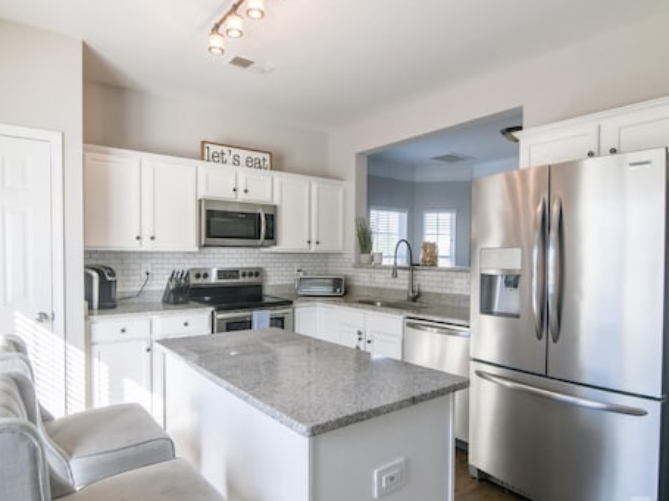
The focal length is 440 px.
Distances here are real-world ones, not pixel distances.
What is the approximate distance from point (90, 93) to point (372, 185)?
181 inches

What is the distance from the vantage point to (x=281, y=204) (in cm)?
421

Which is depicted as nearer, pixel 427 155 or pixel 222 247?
pixel 222 247

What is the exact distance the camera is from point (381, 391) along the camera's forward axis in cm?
132

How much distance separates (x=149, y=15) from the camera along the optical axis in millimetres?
2503

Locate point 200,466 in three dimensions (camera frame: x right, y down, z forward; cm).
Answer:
(-54, 87, 170)

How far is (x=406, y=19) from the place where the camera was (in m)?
2.61

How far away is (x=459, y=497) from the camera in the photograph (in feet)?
7.93

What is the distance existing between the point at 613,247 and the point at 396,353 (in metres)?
1.74

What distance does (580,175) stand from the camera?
2.17m

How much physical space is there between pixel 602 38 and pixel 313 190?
255 cm

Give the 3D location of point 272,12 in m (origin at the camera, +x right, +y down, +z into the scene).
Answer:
(-0.35, -1.34, 2.51)

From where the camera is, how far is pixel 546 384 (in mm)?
2252

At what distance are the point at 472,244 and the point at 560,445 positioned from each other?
1.14 m

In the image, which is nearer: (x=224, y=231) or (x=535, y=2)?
(x=535, y=2)

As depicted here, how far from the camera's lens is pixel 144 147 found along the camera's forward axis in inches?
147

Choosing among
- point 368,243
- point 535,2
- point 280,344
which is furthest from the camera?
point 368,243

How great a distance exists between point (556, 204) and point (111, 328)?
2849 millimetres

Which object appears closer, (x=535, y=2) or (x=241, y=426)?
(x=241, y=426)

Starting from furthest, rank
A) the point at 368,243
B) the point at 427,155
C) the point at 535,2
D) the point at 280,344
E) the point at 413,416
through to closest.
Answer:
the point at 427,155, the point at 368,243, the point at 535,2, the point at 280,344, the point at 413,416

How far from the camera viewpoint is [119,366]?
9.74ft

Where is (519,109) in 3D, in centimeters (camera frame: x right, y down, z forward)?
(136, -103, 335)

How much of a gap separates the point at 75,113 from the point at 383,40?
2.03m
